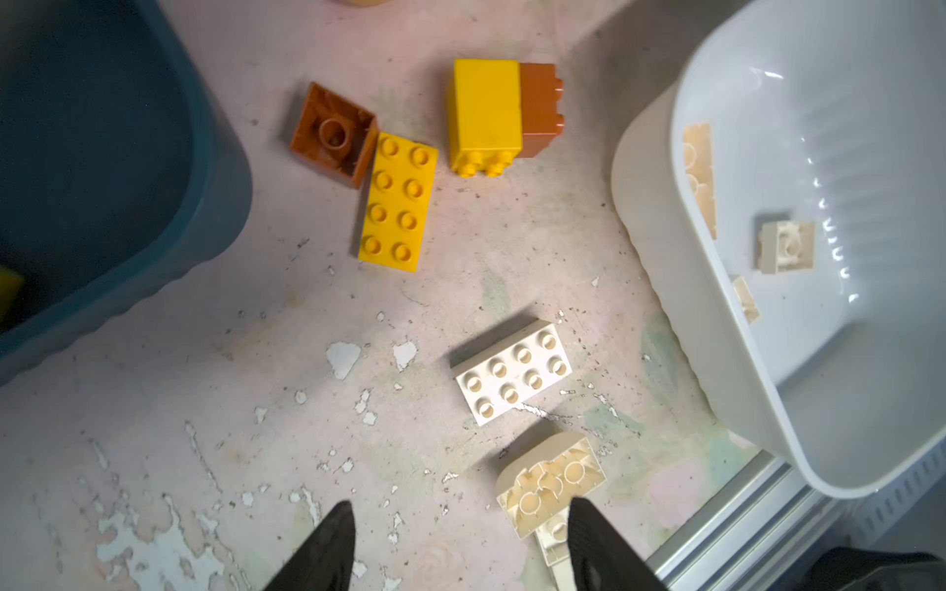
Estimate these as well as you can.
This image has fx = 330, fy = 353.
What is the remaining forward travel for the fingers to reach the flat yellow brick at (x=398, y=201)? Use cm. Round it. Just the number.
12

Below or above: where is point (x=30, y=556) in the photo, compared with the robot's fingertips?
below

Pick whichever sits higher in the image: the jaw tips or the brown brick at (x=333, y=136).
the brown brick at (x=333, y=136)

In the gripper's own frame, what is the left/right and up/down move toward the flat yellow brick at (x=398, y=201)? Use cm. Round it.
left 3 and up 6

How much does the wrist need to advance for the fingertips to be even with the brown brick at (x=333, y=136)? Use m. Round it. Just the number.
0.12

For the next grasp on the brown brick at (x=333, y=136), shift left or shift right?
left

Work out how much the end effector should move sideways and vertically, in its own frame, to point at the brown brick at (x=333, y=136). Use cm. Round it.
left 6 and up 9

